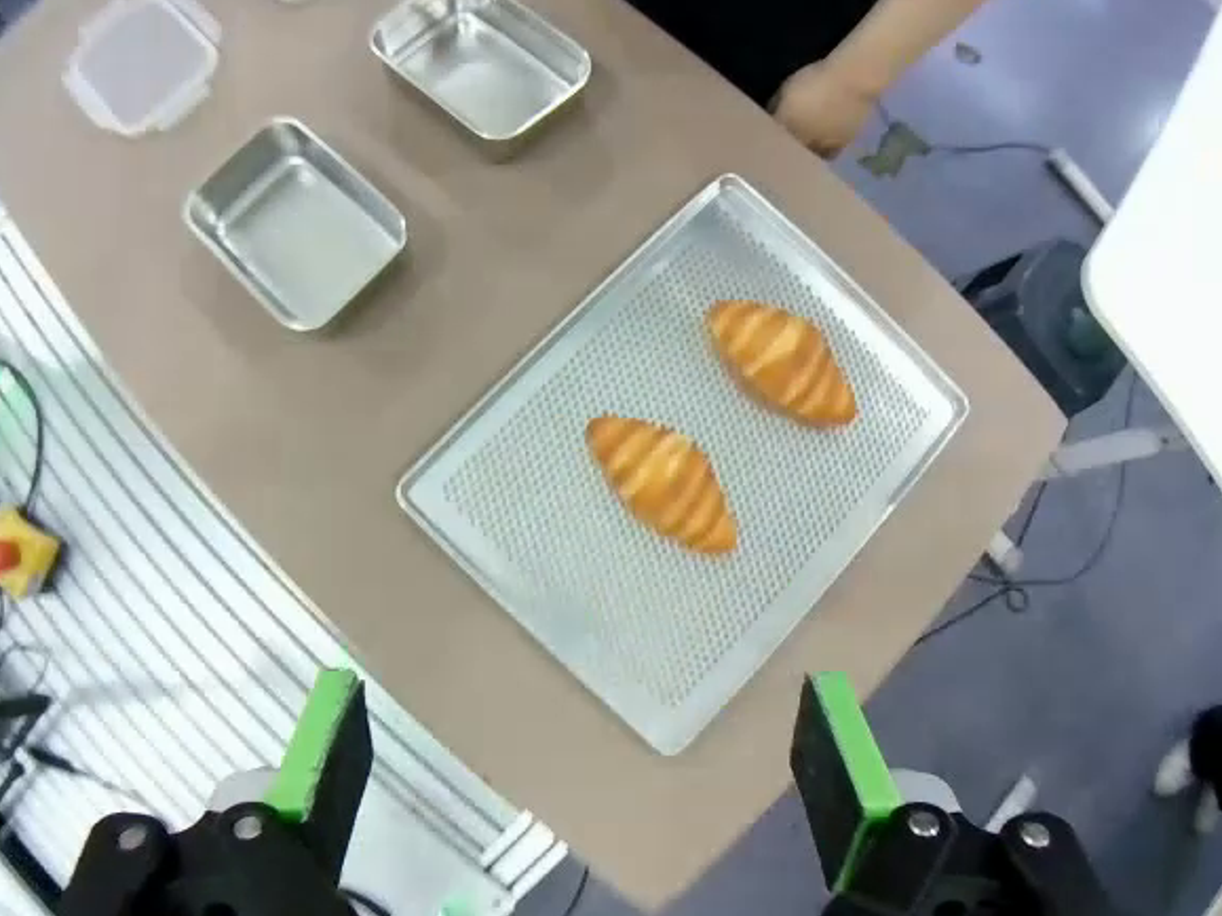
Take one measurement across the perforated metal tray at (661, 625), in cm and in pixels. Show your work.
Actual size ≈ 30.6 cm
Edges: (559, 326), (823, 590)
Apparent size = √((823 - 559)² + (590 - 326)²) = 373 px
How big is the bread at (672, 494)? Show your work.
Actual size ≈ 12.4 cm
Edges: (622, 418), (712, 553)
Apparent size = √((712 - 622)² + (553 - 418)²) = 162 px
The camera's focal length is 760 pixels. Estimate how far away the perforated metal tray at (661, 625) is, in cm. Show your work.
Distance = focal length × actual size / apparent size = 760 × 30.6 / 373 = 62.3 cm
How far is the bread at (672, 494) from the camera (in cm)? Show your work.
Distance = focal length × actual size / apparent size = 760 × 12.4 / 162 = 58.2 cm
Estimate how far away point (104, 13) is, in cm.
63.7
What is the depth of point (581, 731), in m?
0.582
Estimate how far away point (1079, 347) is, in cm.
113.0
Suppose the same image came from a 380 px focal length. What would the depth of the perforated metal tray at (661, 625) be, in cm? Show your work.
Distance = focal length × actual size / apparent size = 380 × 30.6 / 373 = 31.2 cm
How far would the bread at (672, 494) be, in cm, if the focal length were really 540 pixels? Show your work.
Distance = focal length × actual size / apparent size = 540 × 12.4 / 162 = 41.3 cm
